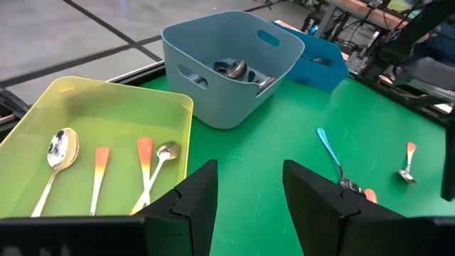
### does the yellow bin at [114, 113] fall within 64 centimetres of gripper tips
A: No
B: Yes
B

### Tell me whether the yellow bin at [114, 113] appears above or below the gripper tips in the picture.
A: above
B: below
A

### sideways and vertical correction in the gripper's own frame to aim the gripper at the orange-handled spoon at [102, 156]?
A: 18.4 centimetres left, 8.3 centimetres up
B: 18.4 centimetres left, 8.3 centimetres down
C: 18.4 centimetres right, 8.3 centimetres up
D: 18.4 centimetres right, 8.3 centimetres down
B

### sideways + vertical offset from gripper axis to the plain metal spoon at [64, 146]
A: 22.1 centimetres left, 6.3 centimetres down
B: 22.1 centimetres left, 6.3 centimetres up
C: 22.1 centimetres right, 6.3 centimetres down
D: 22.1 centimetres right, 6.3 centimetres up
A

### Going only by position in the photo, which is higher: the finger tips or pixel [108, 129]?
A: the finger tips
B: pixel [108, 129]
B

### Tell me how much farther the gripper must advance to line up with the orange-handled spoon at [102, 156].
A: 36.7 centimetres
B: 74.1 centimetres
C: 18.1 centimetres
C

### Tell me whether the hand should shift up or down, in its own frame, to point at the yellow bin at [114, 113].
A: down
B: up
A

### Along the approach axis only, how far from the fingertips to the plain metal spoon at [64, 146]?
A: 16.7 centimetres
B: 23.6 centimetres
A

